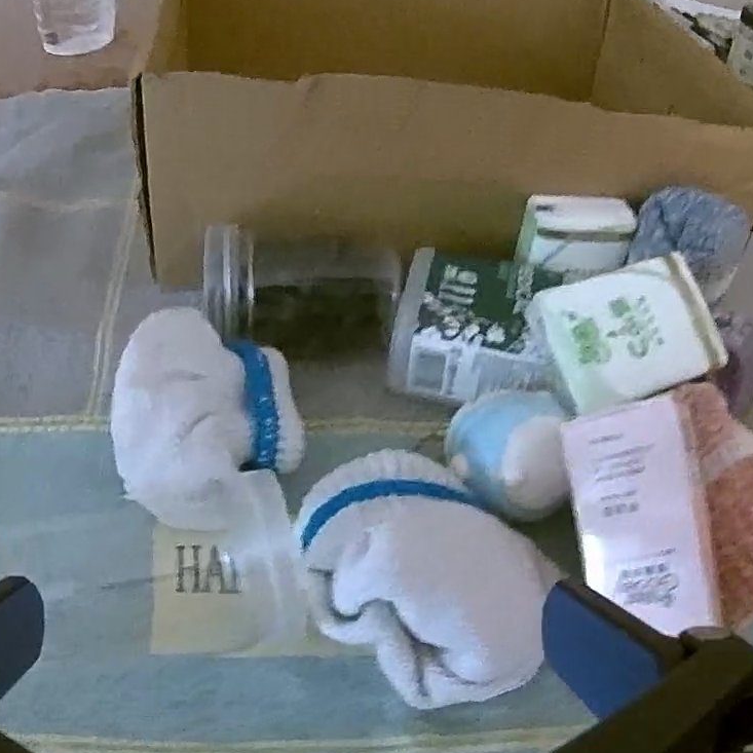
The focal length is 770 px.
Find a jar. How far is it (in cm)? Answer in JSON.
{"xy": [316, 295], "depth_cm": 29.2}
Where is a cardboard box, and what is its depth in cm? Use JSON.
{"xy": [374, 96], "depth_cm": 26.4}
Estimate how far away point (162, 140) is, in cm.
28.2
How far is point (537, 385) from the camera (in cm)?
27.1
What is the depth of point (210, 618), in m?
0.238
